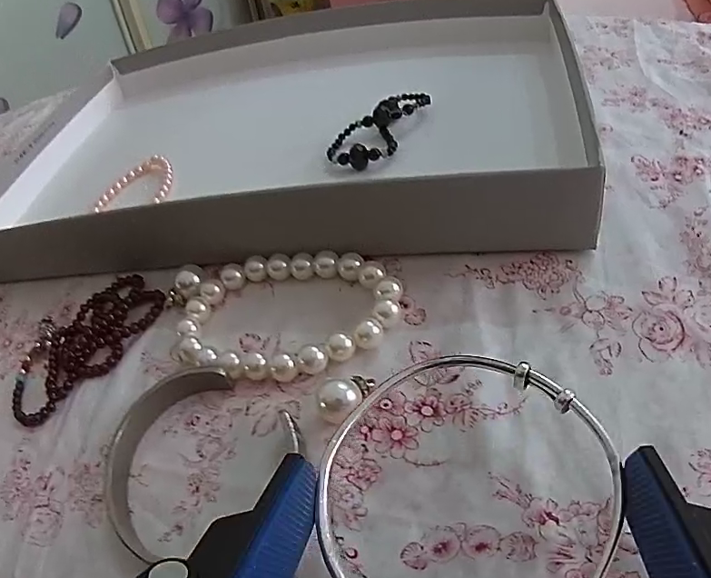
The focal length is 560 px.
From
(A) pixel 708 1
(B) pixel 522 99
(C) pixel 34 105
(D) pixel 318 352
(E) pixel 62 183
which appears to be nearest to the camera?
(D) pixel 318 352

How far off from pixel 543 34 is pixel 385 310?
22.8 cm

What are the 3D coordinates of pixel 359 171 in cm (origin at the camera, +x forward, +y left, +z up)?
(24.4, -0.1, 5.2)

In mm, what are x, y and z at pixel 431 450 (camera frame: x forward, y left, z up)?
(145, -20, -43)

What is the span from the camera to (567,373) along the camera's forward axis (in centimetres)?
15.0

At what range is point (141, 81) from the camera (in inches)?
15.24

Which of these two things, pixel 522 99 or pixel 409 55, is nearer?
pixel 522 99

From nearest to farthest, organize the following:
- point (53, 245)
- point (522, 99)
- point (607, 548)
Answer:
point (607, 548), point (53, 245), point (522, 99)

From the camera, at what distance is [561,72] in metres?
0.254

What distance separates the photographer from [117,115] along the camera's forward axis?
0.377 meters

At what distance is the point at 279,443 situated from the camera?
0.157 metres

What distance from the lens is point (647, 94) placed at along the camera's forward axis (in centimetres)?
25.3

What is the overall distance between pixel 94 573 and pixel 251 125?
238mm

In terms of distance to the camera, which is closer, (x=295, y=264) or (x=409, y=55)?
(x=295, y=264)

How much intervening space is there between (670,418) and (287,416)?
109mm

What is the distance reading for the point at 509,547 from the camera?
0.120 meters

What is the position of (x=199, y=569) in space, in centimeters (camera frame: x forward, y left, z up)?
(7.9, 2.7, -4.3)

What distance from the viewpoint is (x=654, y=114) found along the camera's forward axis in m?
0.238

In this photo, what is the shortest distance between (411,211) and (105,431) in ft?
0.421

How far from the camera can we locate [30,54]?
111.0 cm

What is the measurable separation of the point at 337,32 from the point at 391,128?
123mm

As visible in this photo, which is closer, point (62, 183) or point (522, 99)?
point (522, 99)

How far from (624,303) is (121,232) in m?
0.189
